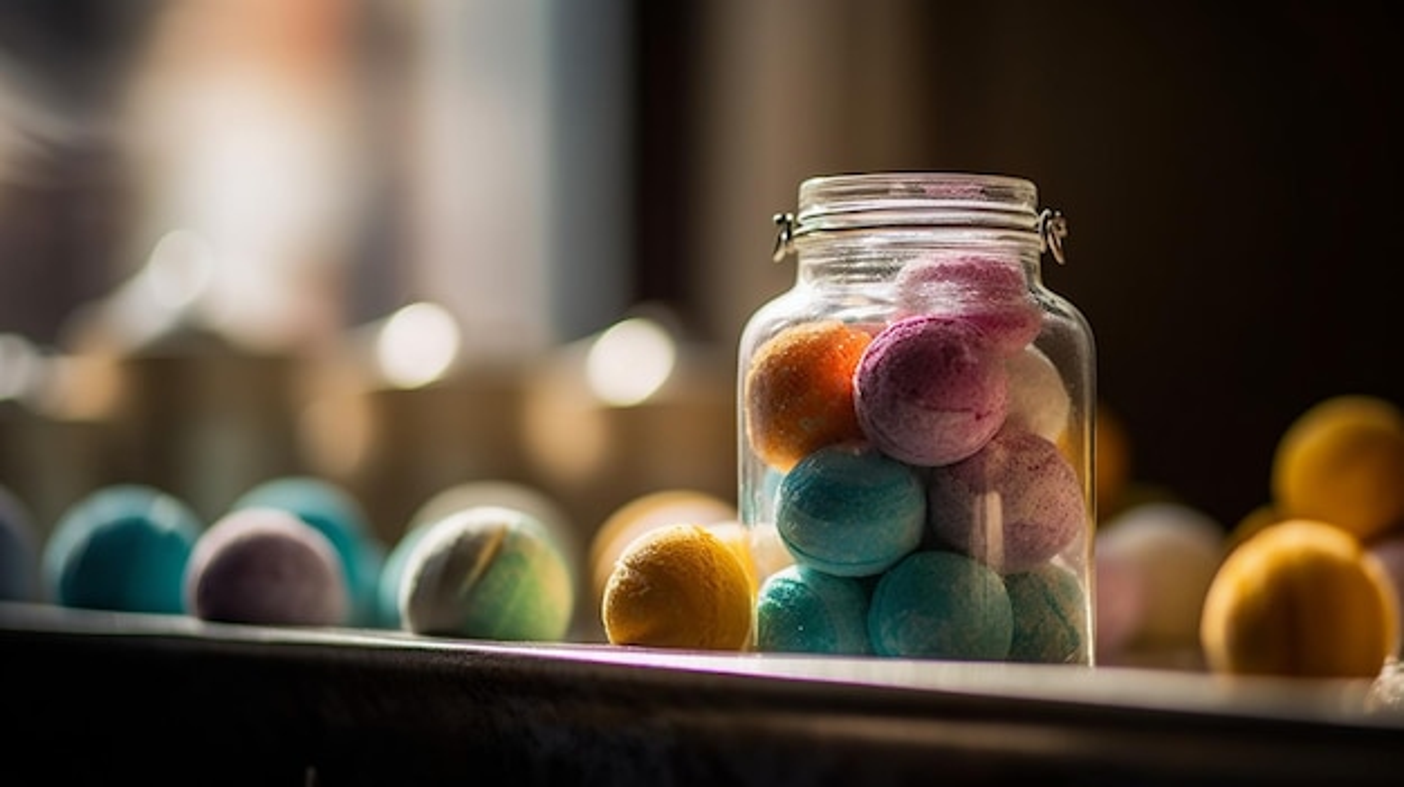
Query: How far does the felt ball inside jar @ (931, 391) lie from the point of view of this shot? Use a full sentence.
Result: In camera coordinates, the felt ball inside jar @ (931, 391) has a depth of 83.7cm.
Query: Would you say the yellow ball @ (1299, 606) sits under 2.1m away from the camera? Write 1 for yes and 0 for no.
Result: 1
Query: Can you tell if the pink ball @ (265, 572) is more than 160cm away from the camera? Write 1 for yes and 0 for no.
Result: 0
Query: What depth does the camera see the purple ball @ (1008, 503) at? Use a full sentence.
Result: The distance from the camera to the purple ball @ (1008, 503) is 84.9cm.
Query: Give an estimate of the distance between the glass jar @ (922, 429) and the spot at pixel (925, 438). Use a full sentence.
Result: distance from the glass jar @ (922, 429) to the spot at pixel (925, 438) is roughly 0.3cm
